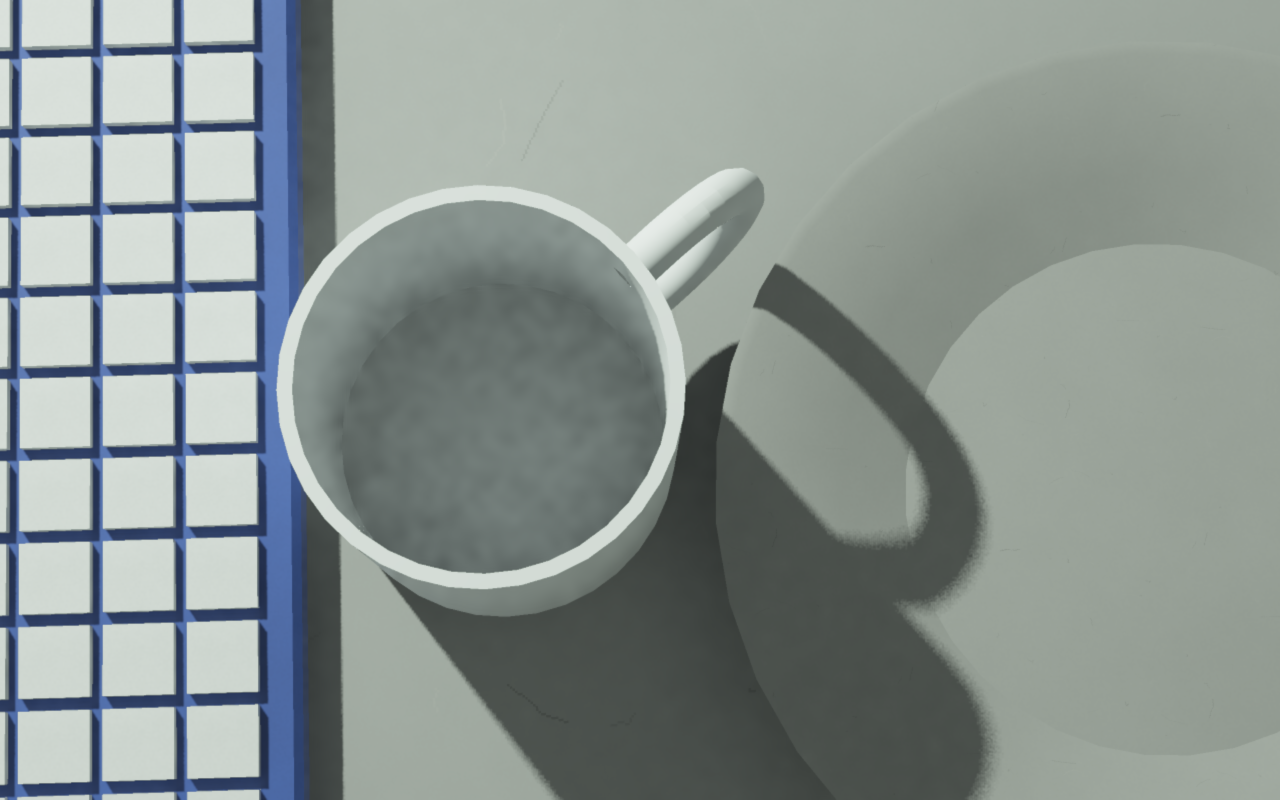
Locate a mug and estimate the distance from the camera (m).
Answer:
[499,386], 0.579 m

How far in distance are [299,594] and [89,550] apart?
49 mm

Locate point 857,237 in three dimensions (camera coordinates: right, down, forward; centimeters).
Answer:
(5.1, -3.8, 57.3)

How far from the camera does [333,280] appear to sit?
499 millimetres

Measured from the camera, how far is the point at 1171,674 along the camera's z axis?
1.872 ft

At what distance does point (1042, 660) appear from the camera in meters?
0.571

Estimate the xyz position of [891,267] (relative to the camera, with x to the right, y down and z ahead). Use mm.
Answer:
(59, -31, 575)

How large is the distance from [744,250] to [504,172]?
61 mm

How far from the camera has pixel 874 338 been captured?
22.65 inches

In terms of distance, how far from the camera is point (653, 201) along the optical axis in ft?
1.936

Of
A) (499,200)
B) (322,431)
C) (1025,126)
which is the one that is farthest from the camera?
(1025,126)

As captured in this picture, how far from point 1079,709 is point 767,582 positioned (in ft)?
0.260

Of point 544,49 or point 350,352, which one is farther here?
point 544,49

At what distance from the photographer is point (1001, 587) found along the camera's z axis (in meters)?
0.573

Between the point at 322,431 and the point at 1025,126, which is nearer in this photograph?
the point at 322,431

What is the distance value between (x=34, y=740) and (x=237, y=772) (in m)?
0.046

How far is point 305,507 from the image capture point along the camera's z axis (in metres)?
0.575

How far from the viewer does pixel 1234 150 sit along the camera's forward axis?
0.580 m
